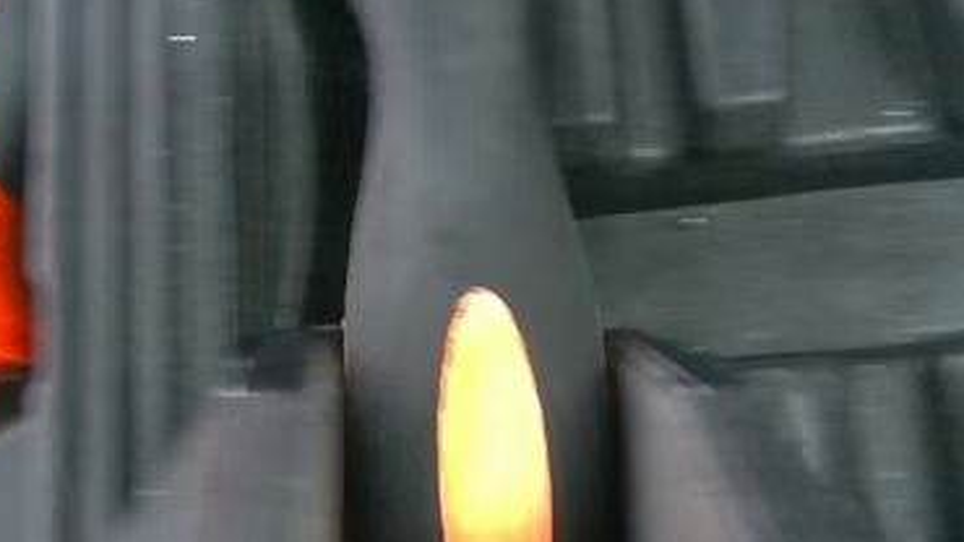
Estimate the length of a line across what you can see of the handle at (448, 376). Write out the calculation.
True size ≈ 2.0 cm
Edges: (346, 381), (604, 369)
Size in the image = √((604 - 346)² + (381 - 369)²) = 258 px
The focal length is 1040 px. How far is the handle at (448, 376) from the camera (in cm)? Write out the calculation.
Depth = focal length · true size / size in the image = 1040 · 2.0 / 258 = 8.1 cm
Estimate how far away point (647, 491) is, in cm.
7.6
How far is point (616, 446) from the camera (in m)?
0.082
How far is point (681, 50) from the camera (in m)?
0.099
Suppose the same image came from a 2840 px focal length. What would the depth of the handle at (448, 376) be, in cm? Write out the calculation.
Depth = focal length · true size / size in the image = 2840 · 2.0 / 258 = 22.0 cm
